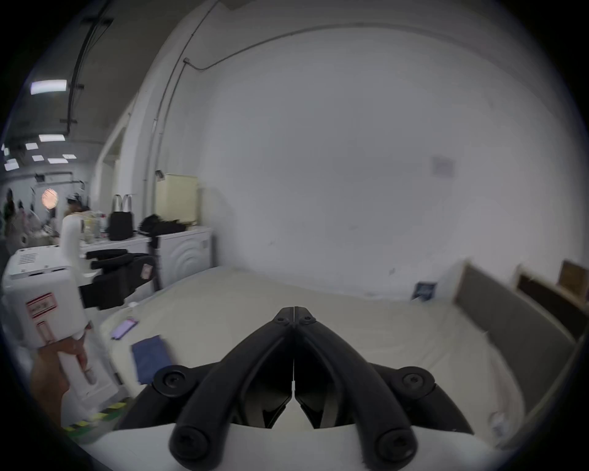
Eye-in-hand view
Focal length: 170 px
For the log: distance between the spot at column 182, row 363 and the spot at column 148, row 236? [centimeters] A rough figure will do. 95 centimeters
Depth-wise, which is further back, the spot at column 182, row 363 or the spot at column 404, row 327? the spot at column 404, row 327
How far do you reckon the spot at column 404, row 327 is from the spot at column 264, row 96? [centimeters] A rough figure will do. 214 centimeters
